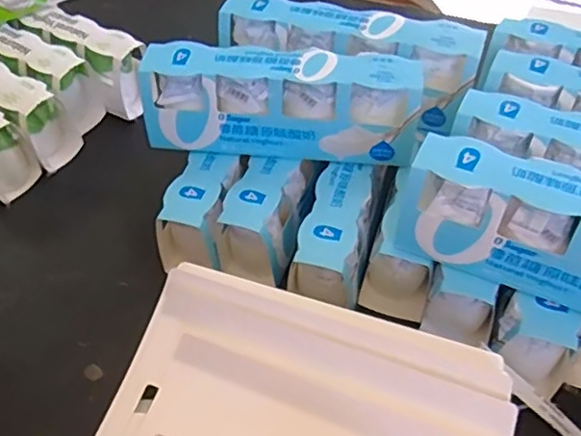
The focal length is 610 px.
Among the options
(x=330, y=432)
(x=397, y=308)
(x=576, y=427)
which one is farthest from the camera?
(x=397, y=308)

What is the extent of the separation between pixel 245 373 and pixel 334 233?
17.1 centimetres

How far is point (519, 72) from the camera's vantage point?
1.861ft

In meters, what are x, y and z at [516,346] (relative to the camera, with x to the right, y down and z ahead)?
(0.190, 0.108, 0.528)

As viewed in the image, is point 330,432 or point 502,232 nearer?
point 330,432

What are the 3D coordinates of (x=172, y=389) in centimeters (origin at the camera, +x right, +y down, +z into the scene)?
(-8.9, 12.9, 45.3)

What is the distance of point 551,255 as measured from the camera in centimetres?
48.6

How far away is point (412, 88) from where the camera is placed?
0.556 m

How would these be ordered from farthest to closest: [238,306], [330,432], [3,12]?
[3,12] > [238,306] > [330,432]

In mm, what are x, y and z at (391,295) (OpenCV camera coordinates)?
(101, 79, 623)

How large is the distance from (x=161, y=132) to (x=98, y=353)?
0.756 ft

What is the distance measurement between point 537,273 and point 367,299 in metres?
0.174

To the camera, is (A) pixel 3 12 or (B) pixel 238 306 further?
(A) pixel 3 12

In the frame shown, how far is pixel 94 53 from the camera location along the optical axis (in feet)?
2.503

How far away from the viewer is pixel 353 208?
1.936ft

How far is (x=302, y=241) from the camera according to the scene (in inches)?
22.17

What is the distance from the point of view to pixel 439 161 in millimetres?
494

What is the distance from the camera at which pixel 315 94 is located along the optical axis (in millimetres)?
575

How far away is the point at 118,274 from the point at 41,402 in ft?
0.503

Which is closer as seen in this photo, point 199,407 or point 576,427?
point 199,407

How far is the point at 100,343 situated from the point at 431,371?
32.7 centimetres

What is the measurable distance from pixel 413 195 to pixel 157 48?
11.34 inches

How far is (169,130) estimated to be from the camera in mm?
615
